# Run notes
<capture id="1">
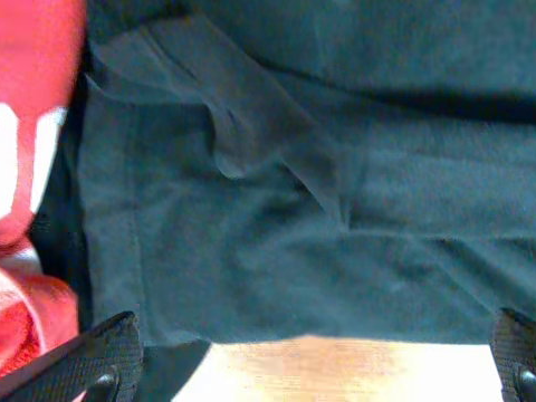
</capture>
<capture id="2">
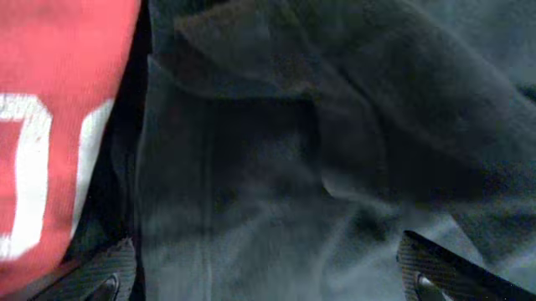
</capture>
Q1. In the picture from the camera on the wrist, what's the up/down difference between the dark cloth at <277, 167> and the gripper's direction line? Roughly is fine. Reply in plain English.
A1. Just 3 centimeters up.

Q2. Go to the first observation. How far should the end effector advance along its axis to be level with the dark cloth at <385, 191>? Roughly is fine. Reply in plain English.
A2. Looks like 7 centimeters.

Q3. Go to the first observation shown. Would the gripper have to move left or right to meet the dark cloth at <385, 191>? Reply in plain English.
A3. Easy: right.

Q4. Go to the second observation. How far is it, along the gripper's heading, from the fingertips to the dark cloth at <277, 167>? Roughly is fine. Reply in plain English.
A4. Around 1 centimeter to go.

